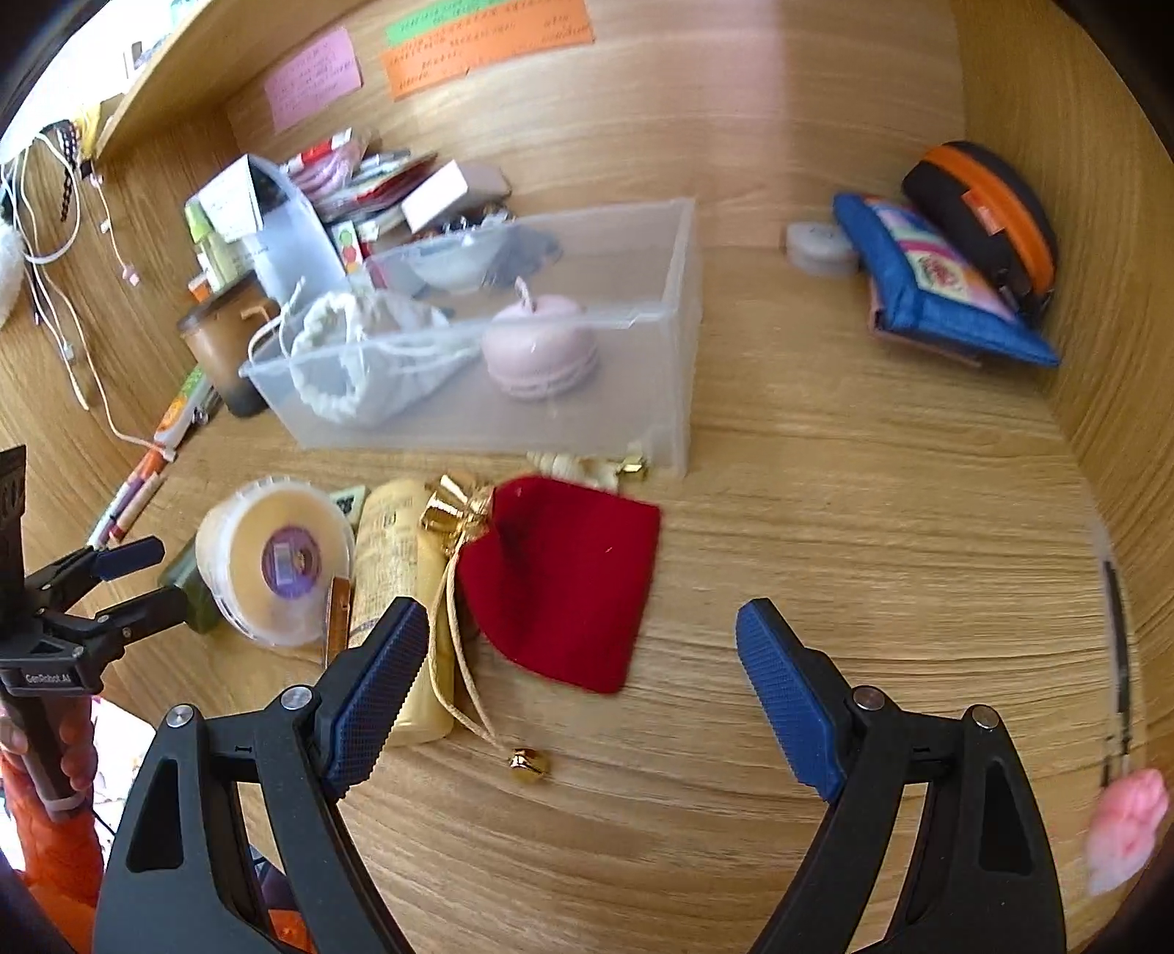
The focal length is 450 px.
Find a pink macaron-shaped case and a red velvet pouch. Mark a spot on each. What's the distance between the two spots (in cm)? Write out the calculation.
Pink macaron-shaped case: at (544, 349), depth: about 16.0 cm
Red velvet pouch: at (566, 580), depth: about 15.9 cm
Difference in the image plane: about 8.4 cm
Depth difference = 16.0 - 15.9 = 0.1 cm
Straight-line distance = sqrt(difference in the image plane^2 + depth difference^2) = sqrt(8.4^2 + 0.1^2) = 8.4 cm
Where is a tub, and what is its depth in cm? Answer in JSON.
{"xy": [276, 562], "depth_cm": 14.5}
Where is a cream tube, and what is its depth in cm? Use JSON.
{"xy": [397, 573], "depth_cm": 15.0}
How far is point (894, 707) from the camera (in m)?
0.061
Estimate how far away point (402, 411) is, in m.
0.214
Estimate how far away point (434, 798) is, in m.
0.119
